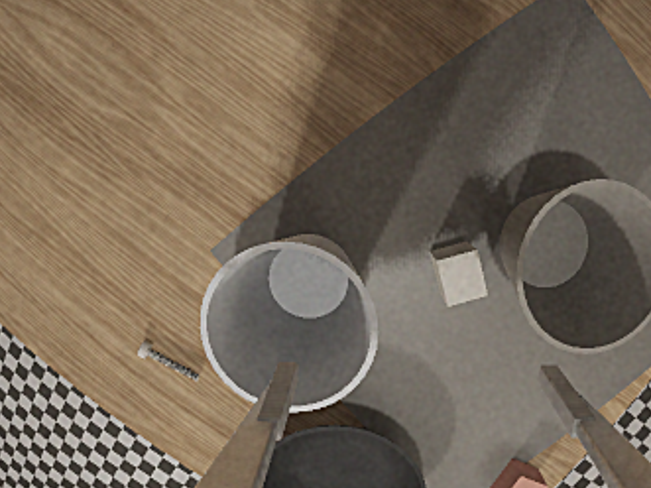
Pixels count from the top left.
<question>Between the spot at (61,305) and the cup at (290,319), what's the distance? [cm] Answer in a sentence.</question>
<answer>The vector from the spot at (61,305) to the cup at (290,319) has a length of 16.9 centimeters.</answer>
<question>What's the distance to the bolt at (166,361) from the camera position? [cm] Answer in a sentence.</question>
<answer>The bolt at (166,361) appears at a camera distance of 31.6 centimeters.</answer>
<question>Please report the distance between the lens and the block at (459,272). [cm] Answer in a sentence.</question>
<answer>The range from the camera to the block at (459,272) is 27.1 centimeters.</answer>
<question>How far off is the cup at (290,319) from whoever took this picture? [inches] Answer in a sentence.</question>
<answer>In camera coordinates, the cup at (290,319) has a depth of 11.8 inches.</answer>
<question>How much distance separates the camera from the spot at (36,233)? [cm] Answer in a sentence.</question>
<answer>The range from the camera to the spot at (36,233) is 31.5 centimeters.</answer>
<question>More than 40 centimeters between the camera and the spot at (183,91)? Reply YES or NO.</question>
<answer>NO</answer>
